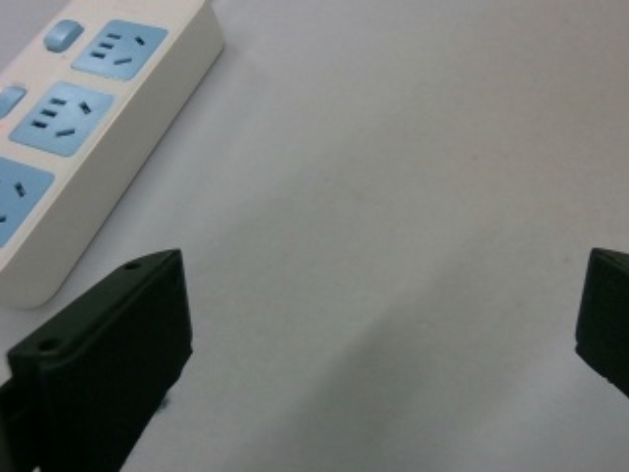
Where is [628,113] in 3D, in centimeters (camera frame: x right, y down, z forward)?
(14.3, -5.6, 18.3)

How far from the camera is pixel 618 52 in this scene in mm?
200

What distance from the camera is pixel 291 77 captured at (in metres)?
0.22

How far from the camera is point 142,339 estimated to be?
0.08 meters

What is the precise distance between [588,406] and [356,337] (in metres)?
0.08

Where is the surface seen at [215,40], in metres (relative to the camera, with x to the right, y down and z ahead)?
(-0.051, -0.102, 0.226)

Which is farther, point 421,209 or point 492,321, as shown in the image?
point 421,209

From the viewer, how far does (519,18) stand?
220 millimetres

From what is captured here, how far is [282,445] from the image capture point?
0.14 metres

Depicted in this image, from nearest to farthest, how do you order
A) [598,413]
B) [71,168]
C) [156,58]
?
[598,413]
[71,168]
[156,58]

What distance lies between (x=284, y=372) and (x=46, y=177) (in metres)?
0.12

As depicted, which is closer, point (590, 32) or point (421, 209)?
point (421, 209)

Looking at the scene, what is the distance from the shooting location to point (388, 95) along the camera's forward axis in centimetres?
20.8

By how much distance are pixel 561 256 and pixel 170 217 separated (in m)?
0.16

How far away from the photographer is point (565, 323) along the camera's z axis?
0.15 meters

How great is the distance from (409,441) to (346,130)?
134 mm

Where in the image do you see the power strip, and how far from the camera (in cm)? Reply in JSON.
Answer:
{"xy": [52, 138], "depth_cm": 18.1}

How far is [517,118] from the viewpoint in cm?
19.0
